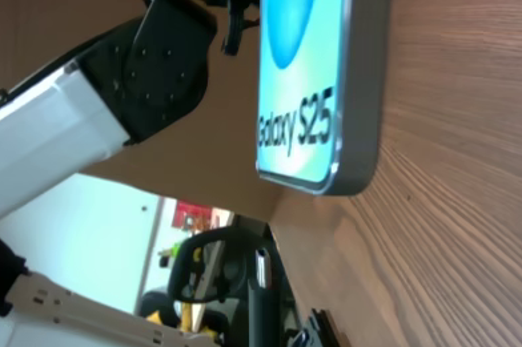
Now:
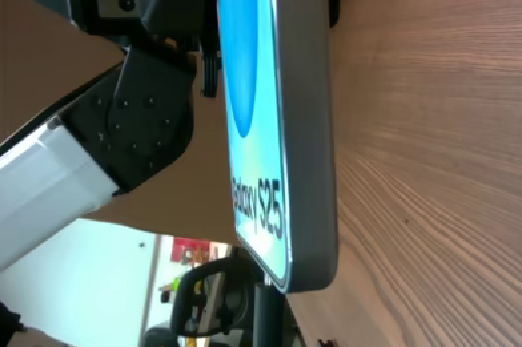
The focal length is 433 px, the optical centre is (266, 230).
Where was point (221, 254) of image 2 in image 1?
[222, 223]
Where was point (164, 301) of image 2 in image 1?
[162, 265]
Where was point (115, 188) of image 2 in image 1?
[126, 137]
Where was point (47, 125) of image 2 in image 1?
[63, 69]
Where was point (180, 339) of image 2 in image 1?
[176, 304]
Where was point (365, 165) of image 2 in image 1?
hidden
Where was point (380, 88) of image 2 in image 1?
[394, 63]
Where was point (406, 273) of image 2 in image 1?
[403, 247]
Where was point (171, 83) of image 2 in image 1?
[187, 35]
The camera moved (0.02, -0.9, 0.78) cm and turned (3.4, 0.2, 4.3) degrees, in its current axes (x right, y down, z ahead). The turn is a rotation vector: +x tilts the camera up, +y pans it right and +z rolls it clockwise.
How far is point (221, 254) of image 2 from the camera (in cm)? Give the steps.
Match in image 1: (222, 223)
Lens distortion: small
Without the rotation = (222, 223) rotated by (-3.4, -0.2, -4.3) degrees = (221, 252)
Disparity in y = 252 - 254 = -2 px, too small to triangulate
Estimated depth ≈ 214.6 cm
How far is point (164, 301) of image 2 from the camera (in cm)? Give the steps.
Match in image 1: (162, 265)
Lens distortion: small
Without the rotation = (162, 265) rotated by (-3.4, -0.2, -4.3) degrees = (164, 299)
Disparity in y = 299 - 301 = -2 px, too small to triangulate
Estimated depth ≈ 244.2 cm
